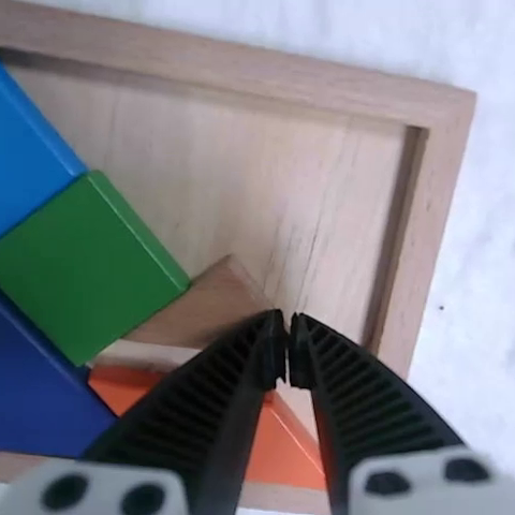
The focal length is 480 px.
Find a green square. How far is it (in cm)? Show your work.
Position in the image: (81, 267)
Edges: (35, 212), (130, 328)
Apparent size = √((130 − 35)² + (328 − 212)²) = 150 px
Physical size ≈ 3.4 cm
Distance from the camera = focal length × physical size / apparent size = 480 × 3.4 / 150 = 10.9 cm
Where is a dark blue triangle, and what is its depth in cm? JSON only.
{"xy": [33, 405], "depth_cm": 12.2}
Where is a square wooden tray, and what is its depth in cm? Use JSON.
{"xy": [310, 168], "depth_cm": 11.8}
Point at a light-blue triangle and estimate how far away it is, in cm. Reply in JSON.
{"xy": [19, 161], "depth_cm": 10.5}
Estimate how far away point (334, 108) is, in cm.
11.0
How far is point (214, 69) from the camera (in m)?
0.11
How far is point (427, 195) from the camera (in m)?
0.12
